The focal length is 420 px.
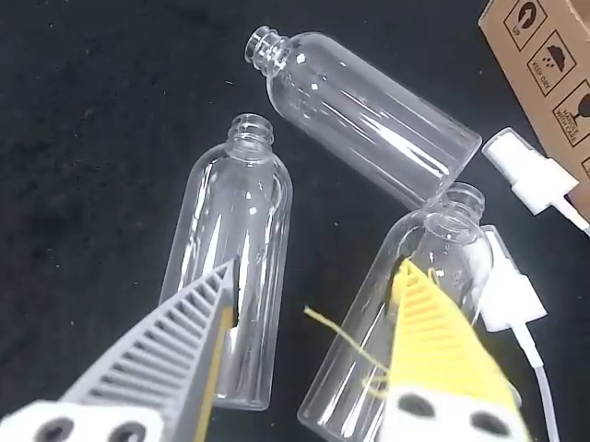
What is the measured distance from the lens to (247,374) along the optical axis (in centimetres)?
14.6

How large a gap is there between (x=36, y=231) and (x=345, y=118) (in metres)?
0.14

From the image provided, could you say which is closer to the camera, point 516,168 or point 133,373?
point 133,373

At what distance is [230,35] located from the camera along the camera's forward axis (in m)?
0.24

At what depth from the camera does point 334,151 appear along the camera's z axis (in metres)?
0.20

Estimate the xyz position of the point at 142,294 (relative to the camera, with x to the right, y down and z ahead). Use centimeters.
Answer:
(-5.8, 3.3, 17.4)

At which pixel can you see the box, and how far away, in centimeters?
[553, 65], 21.6 centimeters

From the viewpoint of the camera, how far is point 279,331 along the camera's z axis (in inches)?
6.77

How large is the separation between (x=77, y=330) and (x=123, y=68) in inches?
5.28

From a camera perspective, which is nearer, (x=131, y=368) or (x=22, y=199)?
(x=131, y=368)

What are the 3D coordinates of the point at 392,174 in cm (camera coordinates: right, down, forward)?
(4.9, -1.8, 18.8)

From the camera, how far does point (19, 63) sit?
215 millimetres

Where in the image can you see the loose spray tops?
[529, 174]

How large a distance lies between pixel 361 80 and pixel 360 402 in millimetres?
131

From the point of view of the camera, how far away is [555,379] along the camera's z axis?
0.17m

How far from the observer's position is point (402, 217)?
18.2cm

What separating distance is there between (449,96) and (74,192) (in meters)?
0.20

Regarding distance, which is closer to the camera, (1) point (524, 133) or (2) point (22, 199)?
(2) point (22, 199)

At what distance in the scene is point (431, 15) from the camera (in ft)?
0.86
